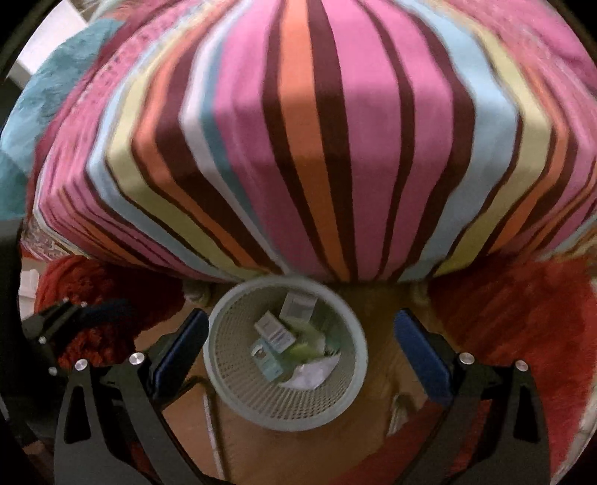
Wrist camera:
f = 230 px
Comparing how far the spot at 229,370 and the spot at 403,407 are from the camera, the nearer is the spot at 229,370.
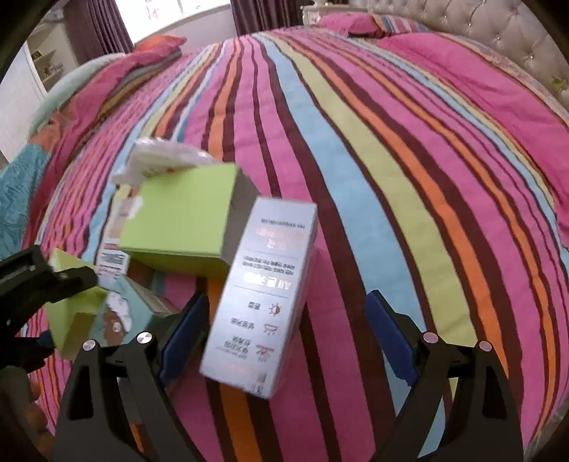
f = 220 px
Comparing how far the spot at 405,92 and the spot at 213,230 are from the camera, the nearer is the spot at 213,230.
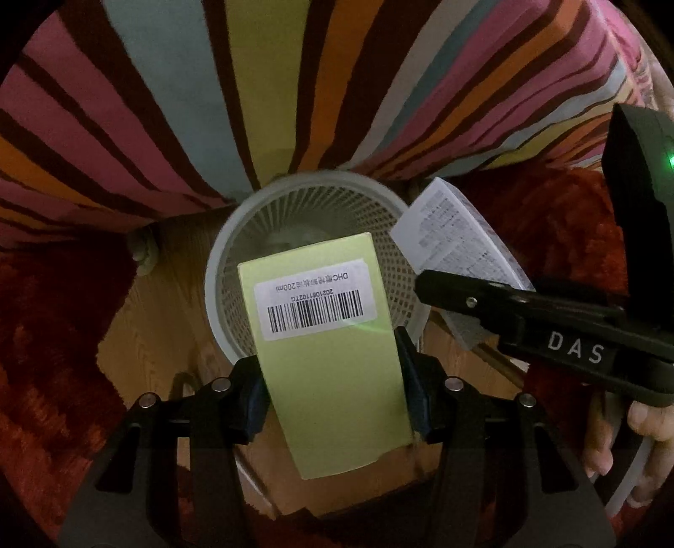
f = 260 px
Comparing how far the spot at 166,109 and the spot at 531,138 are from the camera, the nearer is the spot at 166,109.
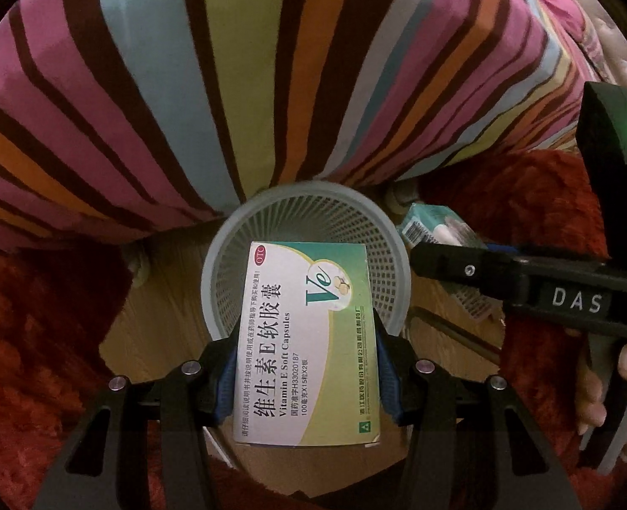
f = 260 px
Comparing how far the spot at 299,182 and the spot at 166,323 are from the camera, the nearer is the spot at 299,182.
